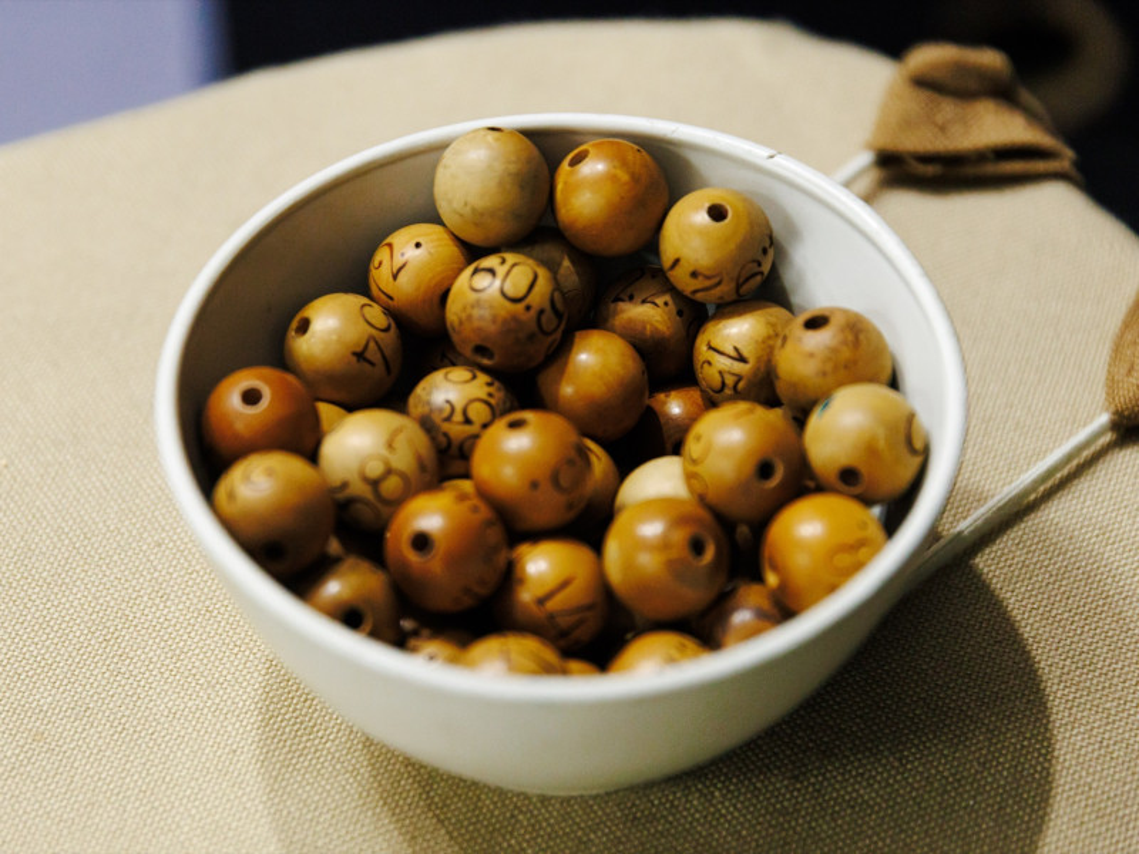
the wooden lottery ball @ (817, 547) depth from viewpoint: 10 inches
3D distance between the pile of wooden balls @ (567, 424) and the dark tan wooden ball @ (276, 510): 2 inches
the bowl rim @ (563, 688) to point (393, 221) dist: 5 inches
